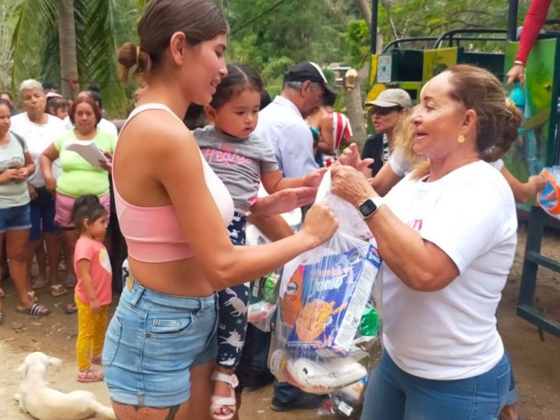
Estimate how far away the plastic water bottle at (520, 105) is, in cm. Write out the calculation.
Opposite edges: (512, 88), (525, 131)
True span ≈ 28.3 cm
Apparent span = √((525 - 512)² + (131 - 88)²) = 45 px
Focal length ≈ 610 px
Distance from the camera = focal length × true span / apparent span = 610 × 28.3 / 45 = 383.6 cm
